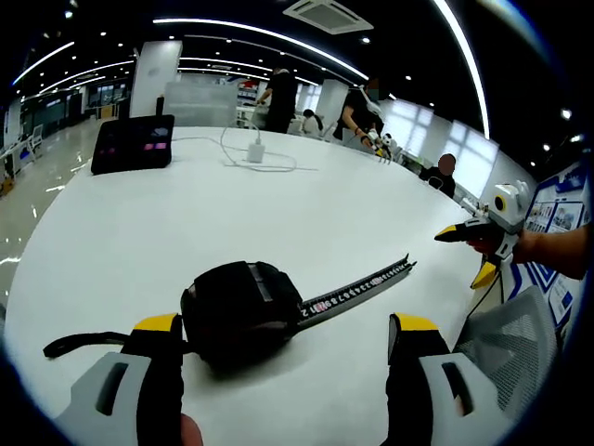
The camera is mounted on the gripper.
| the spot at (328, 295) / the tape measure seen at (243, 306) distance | 13.3 cm |
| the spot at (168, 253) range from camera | 20.4 cm |
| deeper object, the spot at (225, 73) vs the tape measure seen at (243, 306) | the spot at (225, 73) |
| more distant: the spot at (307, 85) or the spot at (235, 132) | the spot at (307, 85) |
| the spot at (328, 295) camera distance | 20.7 cm |
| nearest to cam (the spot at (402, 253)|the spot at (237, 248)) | the spot at (237, 248) |
